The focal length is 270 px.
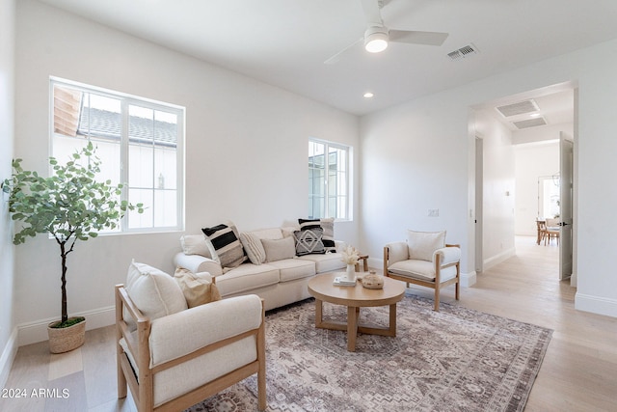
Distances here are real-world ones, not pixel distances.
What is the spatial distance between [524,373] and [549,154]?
10.7 meters

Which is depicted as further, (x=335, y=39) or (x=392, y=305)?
(x=335, y=39)

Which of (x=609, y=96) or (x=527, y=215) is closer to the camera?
(x=609, y=96)

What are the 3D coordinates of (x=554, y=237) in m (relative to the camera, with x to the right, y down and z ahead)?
(7.88, 1.02, 8.70)

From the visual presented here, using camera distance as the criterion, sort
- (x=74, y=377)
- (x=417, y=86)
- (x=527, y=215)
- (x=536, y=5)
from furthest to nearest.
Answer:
(x=527, y=215), (x=417, y=86), (x=536, y=5), (x=74, y=377)

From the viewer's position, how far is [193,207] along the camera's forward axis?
3410 mm

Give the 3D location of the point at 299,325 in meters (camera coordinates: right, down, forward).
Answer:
(-0.09, 1.21, 2.75)

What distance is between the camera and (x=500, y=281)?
14.4 feet

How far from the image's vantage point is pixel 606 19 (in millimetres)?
2701

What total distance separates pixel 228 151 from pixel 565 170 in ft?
18.0

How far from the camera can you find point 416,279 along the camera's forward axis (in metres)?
3.39

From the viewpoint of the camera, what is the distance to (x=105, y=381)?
1901 mm

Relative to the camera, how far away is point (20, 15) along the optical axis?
2393 millimetres

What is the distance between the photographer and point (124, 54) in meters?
2.93

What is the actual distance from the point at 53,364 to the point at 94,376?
1.50 ft

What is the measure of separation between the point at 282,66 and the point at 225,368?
3.47 metres

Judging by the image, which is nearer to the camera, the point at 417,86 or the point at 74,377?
the point at 74,377

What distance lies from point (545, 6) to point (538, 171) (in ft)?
31.7

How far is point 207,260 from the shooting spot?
278 cm

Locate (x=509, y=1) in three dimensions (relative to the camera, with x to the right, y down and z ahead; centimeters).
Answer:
(179, -182, 243)

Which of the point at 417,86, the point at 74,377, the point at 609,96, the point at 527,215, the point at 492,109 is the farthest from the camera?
the point at 527,215

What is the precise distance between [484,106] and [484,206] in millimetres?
1894

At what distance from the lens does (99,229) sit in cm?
244
